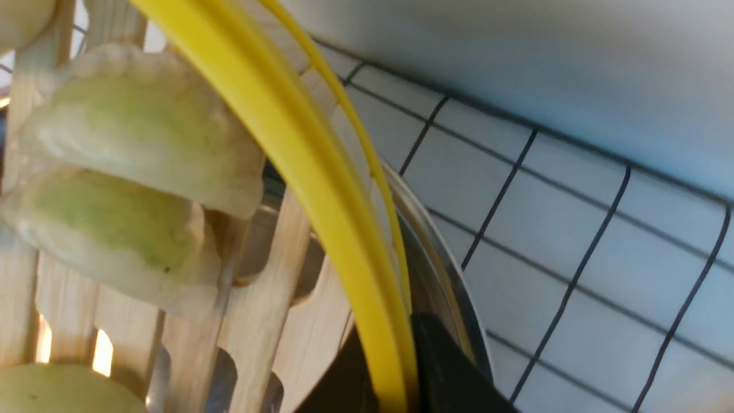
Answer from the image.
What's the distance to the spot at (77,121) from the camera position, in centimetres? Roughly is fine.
11 centimetres
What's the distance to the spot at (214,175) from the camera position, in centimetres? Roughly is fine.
11 centimetres
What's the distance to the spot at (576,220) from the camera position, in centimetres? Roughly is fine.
24 centimetres
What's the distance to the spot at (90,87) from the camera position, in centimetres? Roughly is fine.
11 centimetres
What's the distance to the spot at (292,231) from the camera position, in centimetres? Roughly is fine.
13 centimetres
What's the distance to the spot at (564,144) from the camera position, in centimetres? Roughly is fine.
25 centimetres
